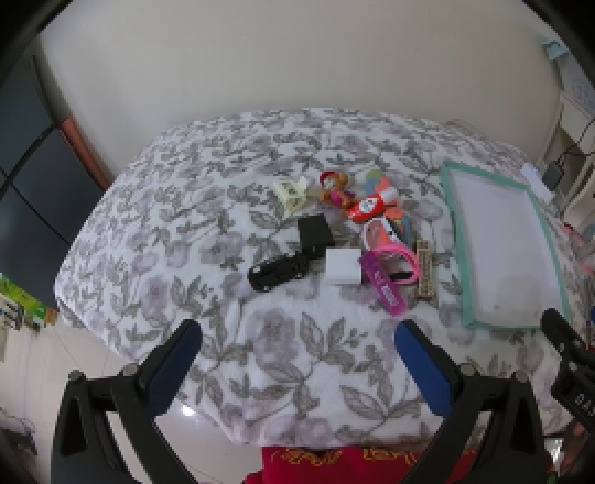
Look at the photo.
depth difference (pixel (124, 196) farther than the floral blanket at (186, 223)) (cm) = 11.1
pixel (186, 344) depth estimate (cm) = 8.9
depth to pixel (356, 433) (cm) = 17.6
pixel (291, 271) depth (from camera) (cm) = 27.5
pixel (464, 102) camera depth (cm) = 38.4
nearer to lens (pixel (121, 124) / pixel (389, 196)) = pixel (389, 196)
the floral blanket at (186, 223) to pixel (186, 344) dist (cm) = 32.7
